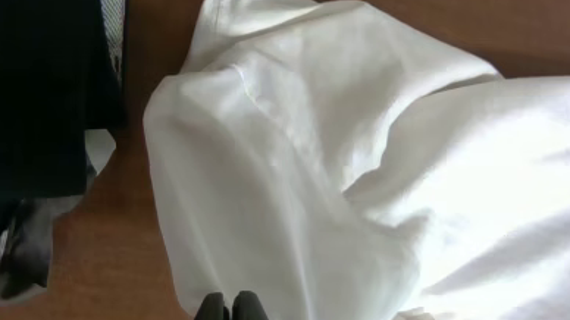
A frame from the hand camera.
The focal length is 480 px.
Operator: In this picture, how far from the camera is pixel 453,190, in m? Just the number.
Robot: 0.331
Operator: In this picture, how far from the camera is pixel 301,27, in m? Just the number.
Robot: 0.317
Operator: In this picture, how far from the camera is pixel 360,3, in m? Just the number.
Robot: 0.336
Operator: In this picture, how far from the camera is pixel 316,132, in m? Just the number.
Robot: 0.305
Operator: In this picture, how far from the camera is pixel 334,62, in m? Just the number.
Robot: 0.320
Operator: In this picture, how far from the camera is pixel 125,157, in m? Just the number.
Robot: 0.289
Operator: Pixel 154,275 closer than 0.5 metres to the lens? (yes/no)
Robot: Yes
